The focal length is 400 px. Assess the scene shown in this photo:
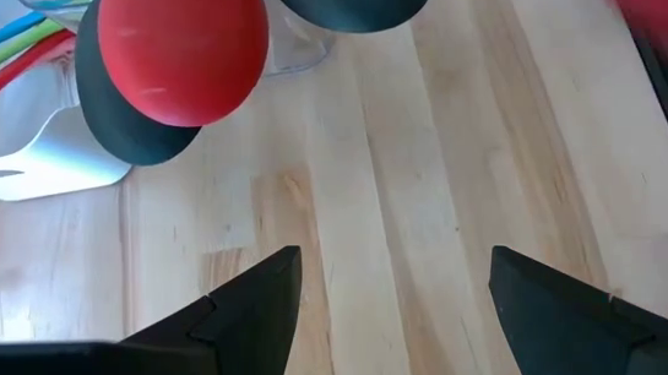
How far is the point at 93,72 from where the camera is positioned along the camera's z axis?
17.0cm

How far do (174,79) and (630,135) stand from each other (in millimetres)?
257

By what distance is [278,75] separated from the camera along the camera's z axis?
0.299 metres

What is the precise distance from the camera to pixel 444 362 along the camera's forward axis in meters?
0.224

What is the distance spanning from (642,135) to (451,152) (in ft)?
0.383

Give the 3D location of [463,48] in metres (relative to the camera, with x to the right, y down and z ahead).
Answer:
(0.091, -0.097, 0.272)

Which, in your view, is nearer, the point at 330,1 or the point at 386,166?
the point at 330,1

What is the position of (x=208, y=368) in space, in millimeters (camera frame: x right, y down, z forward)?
(-18, 26, 57)

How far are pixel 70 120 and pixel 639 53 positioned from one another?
35.7cm

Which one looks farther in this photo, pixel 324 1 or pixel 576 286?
pixel 324 1

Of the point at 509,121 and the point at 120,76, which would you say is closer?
the point at 120,76

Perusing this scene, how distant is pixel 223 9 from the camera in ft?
0.544

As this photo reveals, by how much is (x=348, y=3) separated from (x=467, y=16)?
0.555 ft

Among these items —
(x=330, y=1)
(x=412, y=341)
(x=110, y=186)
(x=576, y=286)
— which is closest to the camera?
(x=576, y=286)

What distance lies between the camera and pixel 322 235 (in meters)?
0.260

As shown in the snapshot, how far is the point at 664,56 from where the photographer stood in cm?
23.9

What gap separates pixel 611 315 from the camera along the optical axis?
64 millimetres

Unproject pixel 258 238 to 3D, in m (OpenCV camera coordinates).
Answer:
(-0.050, 0.034, 0.269)

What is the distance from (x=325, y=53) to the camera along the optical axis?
0.966ft

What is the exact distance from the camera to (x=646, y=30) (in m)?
0.246

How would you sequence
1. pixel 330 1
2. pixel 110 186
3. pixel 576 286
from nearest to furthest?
pixel 576 286 < pixel 330 1 < pixel 110 186

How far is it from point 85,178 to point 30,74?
13.1 cm

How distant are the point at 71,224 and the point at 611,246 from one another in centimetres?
36.5
